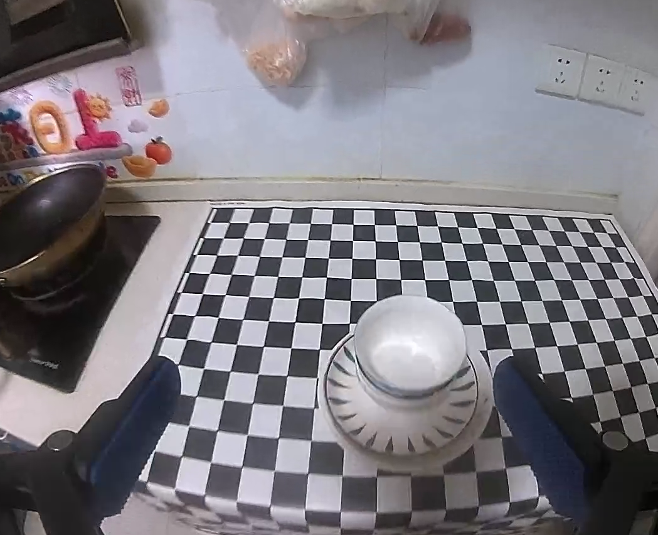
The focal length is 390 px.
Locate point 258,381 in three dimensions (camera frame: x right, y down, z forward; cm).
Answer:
(-8.1, 13.2, 42.7)

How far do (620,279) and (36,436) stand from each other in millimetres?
919

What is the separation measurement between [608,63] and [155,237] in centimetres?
87.4

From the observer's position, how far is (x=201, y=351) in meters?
0.457

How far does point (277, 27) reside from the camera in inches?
18.53

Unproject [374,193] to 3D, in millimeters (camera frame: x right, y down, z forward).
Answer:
(84, -136, 695)

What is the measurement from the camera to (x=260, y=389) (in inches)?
16.52

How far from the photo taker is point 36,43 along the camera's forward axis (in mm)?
407

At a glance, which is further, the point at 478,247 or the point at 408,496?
the point at 478,247

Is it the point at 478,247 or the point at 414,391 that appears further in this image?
the point at 478,247

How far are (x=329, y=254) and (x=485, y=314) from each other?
0.794 ft

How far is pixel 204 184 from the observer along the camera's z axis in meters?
0.716

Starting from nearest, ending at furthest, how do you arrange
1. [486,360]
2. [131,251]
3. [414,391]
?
[414,391], [486,360], [131,251]

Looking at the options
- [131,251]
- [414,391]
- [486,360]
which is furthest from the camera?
[131,251]

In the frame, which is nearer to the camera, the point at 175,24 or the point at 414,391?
the point at 414,391

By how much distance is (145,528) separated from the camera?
2.830 ft

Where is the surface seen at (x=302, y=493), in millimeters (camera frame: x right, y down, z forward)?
(-27, 225, 336)

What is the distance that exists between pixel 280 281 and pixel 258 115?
29.4 cm

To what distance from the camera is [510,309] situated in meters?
0.481

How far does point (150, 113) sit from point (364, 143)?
401 millimetres

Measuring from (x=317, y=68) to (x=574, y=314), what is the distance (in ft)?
1.765

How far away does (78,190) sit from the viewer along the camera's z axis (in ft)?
1.911

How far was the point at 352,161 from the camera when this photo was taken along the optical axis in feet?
2.194
